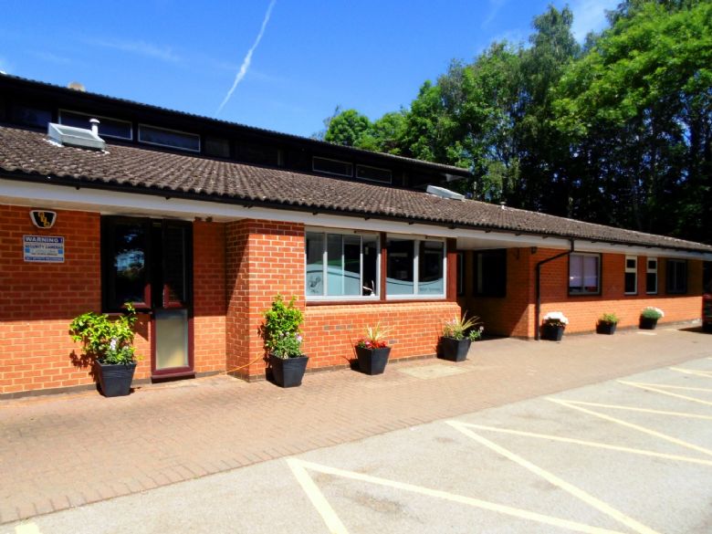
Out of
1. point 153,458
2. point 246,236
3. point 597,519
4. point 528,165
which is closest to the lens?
point 597,519

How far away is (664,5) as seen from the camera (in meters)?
25.5

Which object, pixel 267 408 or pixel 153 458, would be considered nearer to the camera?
pixel 153 458

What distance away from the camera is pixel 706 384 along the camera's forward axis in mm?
8156

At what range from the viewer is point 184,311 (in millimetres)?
7672

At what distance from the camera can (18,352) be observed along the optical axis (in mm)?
6312

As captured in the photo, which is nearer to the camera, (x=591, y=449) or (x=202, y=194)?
(x=591, y=449)

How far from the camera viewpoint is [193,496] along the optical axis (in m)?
3.73

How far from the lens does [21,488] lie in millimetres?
3789

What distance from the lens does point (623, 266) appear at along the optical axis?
52.7 feet

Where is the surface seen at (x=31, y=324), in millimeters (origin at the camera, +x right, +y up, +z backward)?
(-4338, -769, -6410)

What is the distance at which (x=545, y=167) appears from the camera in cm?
2973

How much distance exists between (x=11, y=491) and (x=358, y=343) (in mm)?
5691

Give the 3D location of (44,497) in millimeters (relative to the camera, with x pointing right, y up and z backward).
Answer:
(-2364, -1752, -3637)

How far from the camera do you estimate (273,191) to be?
27.5 ft

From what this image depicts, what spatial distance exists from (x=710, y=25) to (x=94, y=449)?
89.6 feet

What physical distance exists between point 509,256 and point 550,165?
1842 cm

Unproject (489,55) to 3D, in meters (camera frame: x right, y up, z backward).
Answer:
(8.74, 13.84, -31.34)

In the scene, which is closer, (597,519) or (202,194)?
(597,519)

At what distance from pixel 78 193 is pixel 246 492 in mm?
4382

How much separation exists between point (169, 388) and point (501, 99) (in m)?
27.9

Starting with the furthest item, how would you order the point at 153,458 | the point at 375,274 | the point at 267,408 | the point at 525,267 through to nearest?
the point at 525,267
the point at 375,274
the point at 267,408
the point at 153,458

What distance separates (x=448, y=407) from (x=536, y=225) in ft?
27.8
